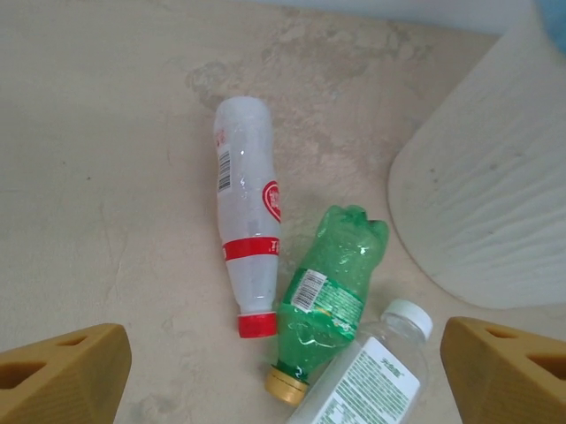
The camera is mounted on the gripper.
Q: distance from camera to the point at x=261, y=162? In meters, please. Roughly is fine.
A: Roughly 0.29 m.
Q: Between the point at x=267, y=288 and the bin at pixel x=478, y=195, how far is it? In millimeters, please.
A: Straight line: 177 mm.
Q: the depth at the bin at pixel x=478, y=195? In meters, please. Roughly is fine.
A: Around 0.26 m.
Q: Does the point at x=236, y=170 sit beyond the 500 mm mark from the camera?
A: no
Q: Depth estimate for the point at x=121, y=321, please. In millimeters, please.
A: I'd say 261 mm.
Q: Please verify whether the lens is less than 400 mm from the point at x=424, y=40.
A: no
